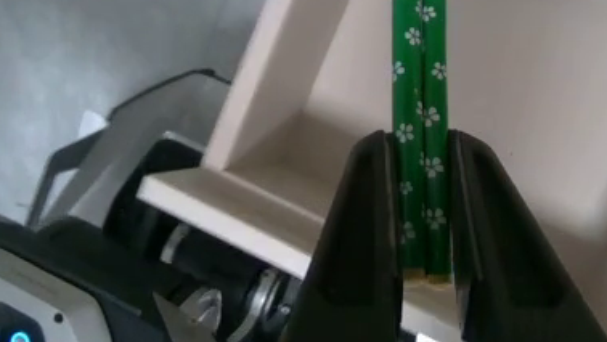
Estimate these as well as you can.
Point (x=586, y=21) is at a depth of 0.446 metres.
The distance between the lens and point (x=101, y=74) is 1.006 metres.
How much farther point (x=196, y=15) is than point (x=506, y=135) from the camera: 0.453 metres.
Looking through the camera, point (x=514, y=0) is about 0.464 metres away.
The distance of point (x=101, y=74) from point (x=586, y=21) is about 0.836 metres.
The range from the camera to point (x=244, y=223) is 0.371 metres.
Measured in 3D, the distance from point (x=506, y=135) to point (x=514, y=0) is 0.127 metres.
